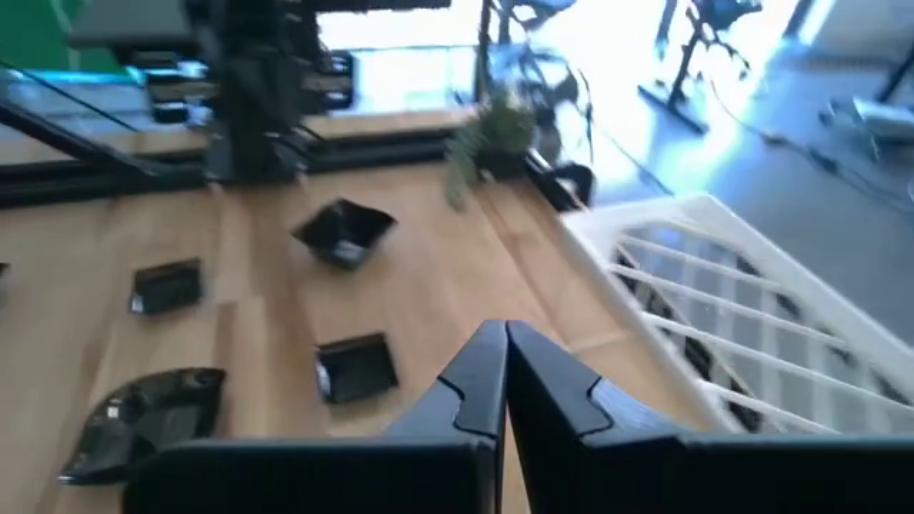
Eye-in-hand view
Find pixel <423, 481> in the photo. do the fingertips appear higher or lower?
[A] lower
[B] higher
[B]
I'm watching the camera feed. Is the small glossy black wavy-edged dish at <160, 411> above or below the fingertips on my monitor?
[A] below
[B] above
[A]
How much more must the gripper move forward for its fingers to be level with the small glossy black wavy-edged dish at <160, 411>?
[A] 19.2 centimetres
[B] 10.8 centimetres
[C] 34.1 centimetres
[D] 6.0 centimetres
[A]
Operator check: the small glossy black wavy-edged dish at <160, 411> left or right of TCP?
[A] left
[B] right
[A]
